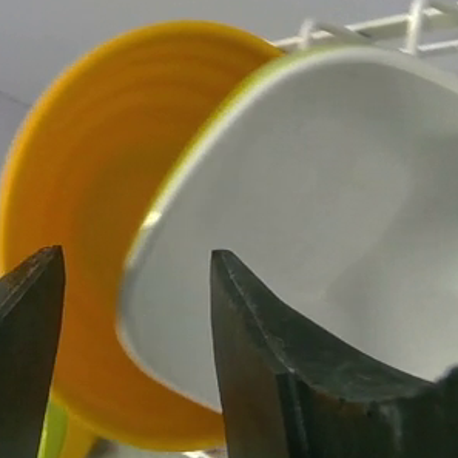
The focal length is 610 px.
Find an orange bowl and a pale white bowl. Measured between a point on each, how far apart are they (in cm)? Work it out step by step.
Orange bowl: pixel (107, 131), depth ≈ 18.0 cm
Pale white bowl: pixel (387, 196), depth ≈ 15.7 cm
Difference across the image ≈ 7.7 cm
Depth difference = 18.0 - 15.7 = 2.3 cm
Straight-line distance = sqrt(difference across the image^2 + depth difference^2) = sqrt(7.7^2 + 2.3^2) = 8.0 cm
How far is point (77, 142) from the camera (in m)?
0.17
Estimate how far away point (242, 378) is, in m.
0.09
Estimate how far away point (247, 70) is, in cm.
18.9
